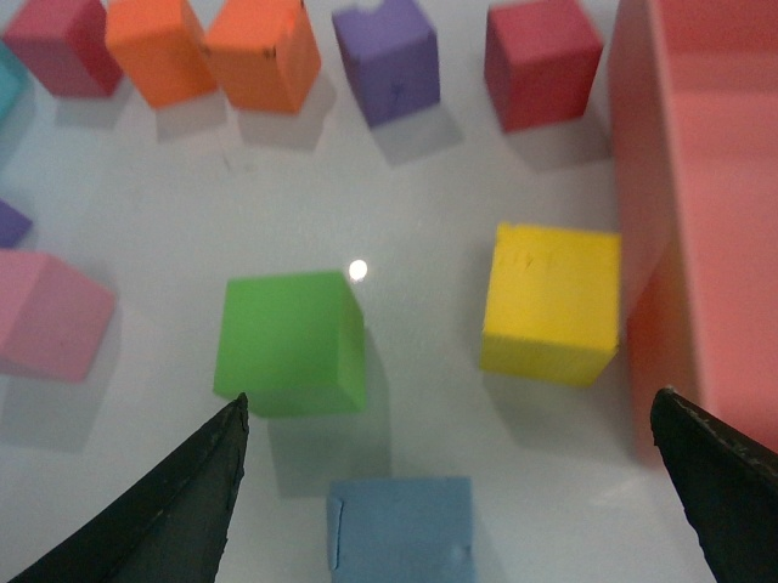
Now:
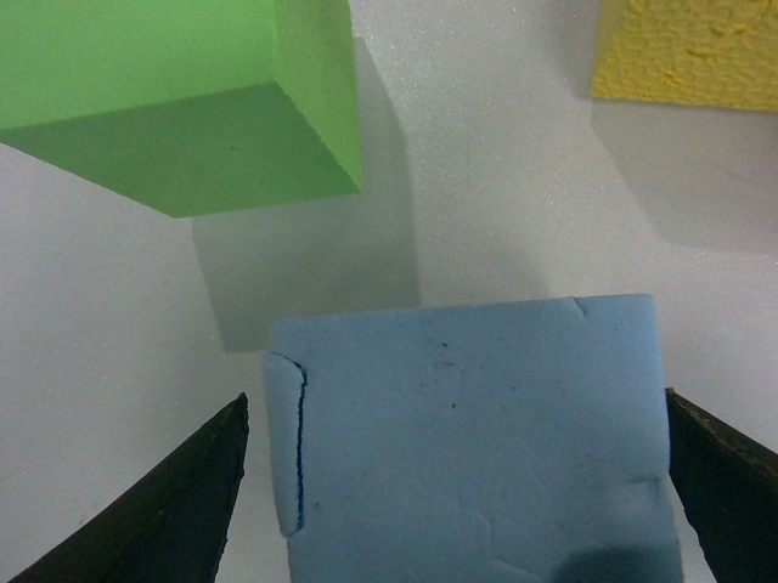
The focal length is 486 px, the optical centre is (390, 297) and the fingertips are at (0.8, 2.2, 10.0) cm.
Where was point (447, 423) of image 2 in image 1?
[395, 523]
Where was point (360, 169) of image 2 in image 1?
[364, 401]
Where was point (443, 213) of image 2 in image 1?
[405, 424]
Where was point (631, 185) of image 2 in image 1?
[501, 415]
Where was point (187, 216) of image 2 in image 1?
[267, 417]
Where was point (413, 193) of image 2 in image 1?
[391, 412]
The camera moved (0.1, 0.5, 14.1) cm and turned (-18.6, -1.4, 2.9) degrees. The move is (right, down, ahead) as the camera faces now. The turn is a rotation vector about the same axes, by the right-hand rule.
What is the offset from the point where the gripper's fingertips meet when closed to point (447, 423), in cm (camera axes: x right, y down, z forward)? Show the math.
Same point in image 1: (395, 523)
Lens distortion: small
Without the rotation = (395, 523) rotated by (18.6, 1.4, -2.9) degrees = (413, 350)
Parallax in y = 350 - 423 = -73 px
Pixels from centre = 350 - 297 = 53 px
Depth = (focal length · move down - pixels from centre · move ahead) / parallax = (486 · 0.5 - 53 · 14.1) / (-73) = (243 - 747.3) / (-73) = -504.3 / (-73) = 6.9 cm
Right of the camera = (x - centre x) · depth / focal length = (447 - 390) · 6.9 / 486 = 0.8 cm
Down from the camera = (y - centre y) · depth / focal length = (423 - 297) · 6.9 / 486 = 1.8 cm
From the fingertips = (right, down, depth) - fingertips = (0.8, 1.8, 6.9) - (0.8, 2.2, 10.0) = (0.0, -0.4, -3.1) cm
If I closed now, would that point be between the fingertips? no
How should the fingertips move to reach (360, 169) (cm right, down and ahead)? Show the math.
Same point in image 1: (364, 401)
Lens distortion: small
Without the rotation = (364, 401) rotated by (18.6, 1.4, -2.9) degrees = (378, 242)
Parallax in y = 242 - 169 = 73 px
Pixels from centre = 242 - 297 = -55 px
Depth = (focal length · move down - pixels from centre · move ahead) / parallax = (486 · 0.5 - (-55) · 14.1) / 73 = (243 - (-775.5)) / 73 = 1018.5 / 73 = 14.0 cm
Right of the camera = (x - centre x) · depth / focal length = (360 - 390) · 14.0 / 486 = -0.9 cm
Down from the camera = (y - centre y) · depth / focal length = (169 - 297) · 14.0 / 486 = -3.7 cm
From the fingertips = (right, down, depth) - fingertips = (-0.9, -3.7, 14.0) - (0.8, 2.2, 10.0) = (-1.7, -5.9, 4.0) cm
If I closed now, would that point be between the fingertips? no
